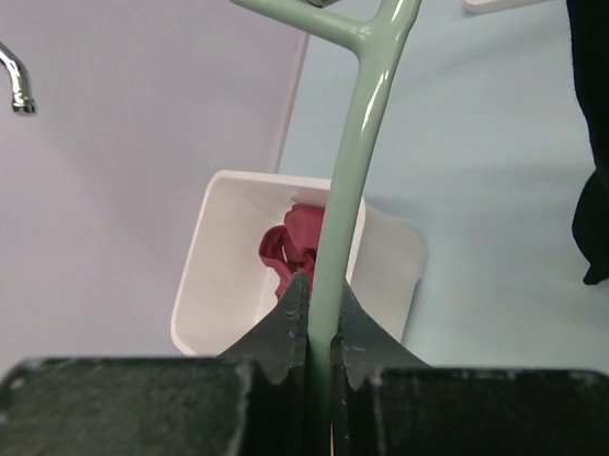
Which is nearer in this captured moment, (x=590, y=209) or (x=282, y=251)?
(x=590, y=209)

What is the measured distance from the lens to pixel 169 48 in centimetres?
72.7

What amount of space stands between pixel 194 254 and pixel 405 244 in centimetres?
33.7

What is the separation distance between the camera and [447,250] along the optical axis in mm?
539

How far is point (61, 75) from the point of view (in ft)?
2.066

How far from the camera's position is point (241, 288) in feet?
2.416

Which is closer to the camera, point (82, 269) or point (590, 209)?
point (590, 209)

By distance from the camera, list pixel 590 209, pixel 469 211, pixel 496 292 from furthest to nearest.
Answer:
pixel 469 211, pixel 496 292, pixel 590 209

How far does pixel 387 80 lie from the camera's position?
86 mm

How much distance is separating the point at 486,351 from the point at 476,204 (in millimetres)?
177

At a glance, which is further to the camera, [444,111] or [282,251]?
[282,251]

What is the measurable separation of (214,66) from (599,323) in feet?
2.305

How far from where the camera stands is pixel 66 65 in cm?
63.3

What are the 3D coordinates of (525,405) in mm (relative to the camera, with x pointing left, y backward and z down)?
(-17, -31, 13)

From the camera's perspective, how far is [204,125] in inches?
30.52

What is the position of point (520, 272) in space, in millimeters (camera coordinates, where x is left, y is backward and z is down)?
(-242, -465, 50)

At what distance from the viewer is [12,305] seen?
0.608m

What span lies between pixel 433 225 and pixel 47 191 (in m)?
0.545

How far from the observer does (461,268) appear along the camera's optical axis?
51.9cm

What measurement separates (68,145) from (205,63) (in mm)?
274

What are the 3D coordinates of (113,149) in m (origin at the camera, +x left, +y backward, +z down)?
(0.297, -0.681, -0.122)

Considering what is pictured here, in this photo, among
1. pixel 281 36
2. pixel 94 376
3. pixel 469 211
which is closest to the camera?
pixel 94 376

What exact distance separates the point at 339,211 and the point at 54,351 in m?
0.692
